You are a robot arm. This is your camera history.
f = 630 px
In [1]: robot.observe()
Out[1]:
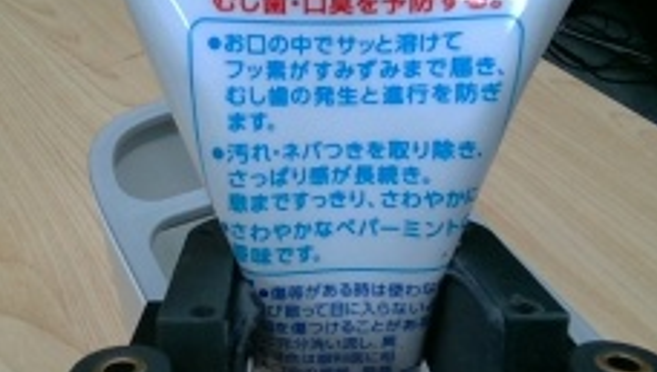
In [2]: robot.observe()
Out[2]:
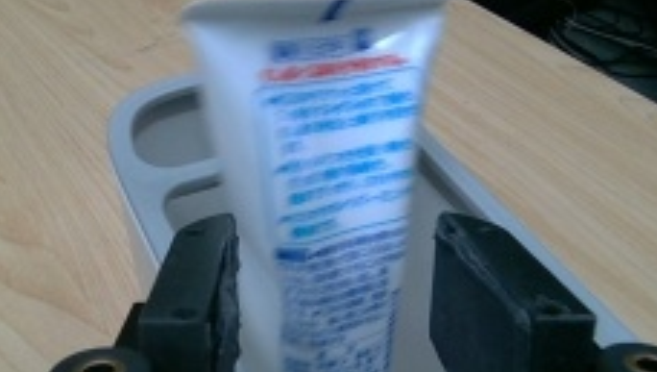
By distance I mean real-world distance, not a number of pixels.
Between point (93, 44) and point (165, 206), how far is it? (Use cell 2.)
Measured point to point, point (165, 206) and point (93, 44) are 28.5 centimetres apart.
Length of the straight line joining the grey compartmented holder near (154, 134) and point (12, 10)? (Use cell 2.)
A straight line from the grey compartmented holder near (154, 134) to point (12, 10) would be 29.9 centimetres long.
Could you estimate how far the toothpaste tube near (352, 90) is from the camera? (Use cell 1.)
Relative to the camera, the toothpaste tube near (352, 90) sits at a depth of 7.2 centimetres.
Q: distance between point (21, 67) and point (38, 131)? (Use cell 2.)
Point (21, 67) and point (38, 131) are 6.3 centimetres apart.
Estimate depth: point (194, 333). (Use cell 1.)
Point (194, 333) is at a depth of 6.9 centimetres.
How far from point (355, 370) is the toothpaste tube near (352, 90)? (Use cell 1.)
Point (355, 370) lies at a distance from the toothpaste tube near (352, 90) of about 3.7 centimetres.
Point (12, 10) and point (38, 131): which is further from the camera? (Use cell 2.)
Of point (12, 10) and point (38, 131), the one sitting further away is point (12, 10).
